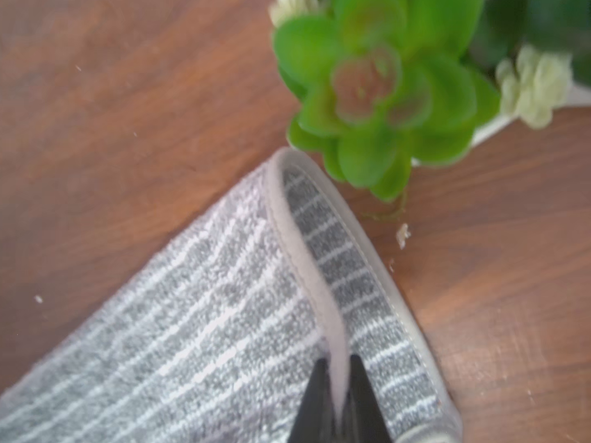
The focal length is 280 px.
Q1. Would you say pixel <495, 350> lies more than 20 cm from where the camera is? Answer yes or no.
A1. no

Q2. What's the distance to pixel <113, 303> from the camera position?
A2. 17 cm

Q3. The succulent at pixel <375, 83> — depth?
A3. 6 cm

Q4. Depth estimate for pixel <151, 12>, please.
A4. 15 cm

